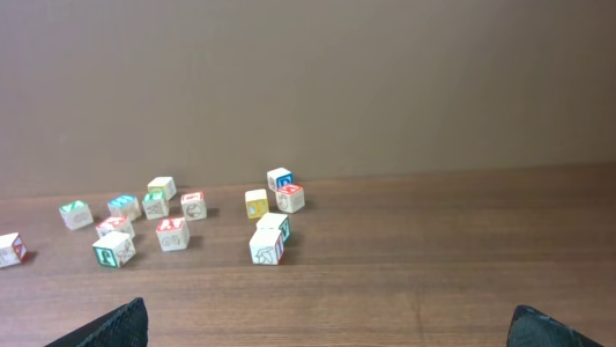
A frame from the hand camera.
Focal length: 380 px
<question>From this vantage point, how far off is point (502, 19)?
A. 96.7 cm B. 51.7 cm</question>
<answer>B. 51.7 cm</answer>
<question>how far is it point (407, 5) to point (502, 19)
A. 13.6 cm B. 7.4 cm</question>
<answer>A. 13.6 cm</answer>
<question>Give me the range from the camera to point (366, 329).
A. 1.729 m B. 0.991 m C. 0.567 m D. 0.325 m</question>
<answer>D. 0.325 m</answer>
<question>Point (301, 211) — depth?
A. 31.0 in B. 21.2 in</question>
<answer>B. 21.2 in</answer>
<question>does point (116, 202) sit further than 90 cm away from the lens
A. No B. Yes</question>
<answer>A. No</answer>
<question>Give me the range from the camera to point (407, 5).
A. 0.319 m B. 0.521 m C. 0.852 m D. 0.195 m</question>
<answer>B. 0.521 m</answer>
